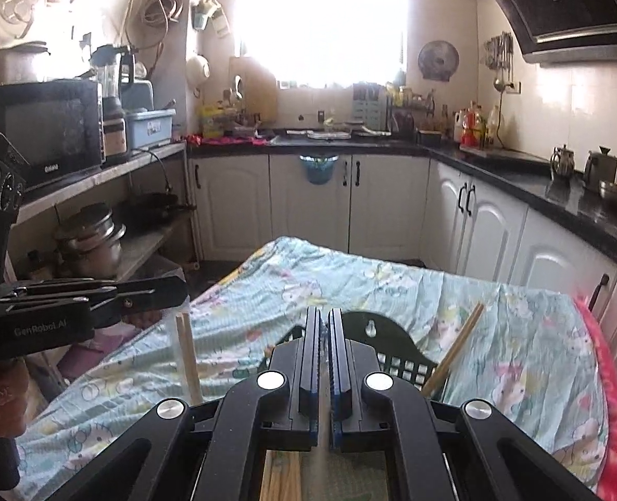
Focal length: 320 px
depth reading for the spot at pixel x=321, y=190 = 159 cm
greater camera distance (the spot at pixel x=124, y=37, the spot at pixel x=308, y=80) = The spot at pixel x=308, y=80
the spot at pixel x=197, y=131 depth estimate = 187 cm
the spot at pixel x=211, y=361 → the spot at pixel x=308, y=80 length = 194 cm
depth reading for the spot at pixel x=461, y=64 = 173 cm
the spot at pixel x=211, y=361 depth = 44 cm
distance from the spot at pixel x=461, y=64 to the spot at pixel x=293, y=113 = 122 cm
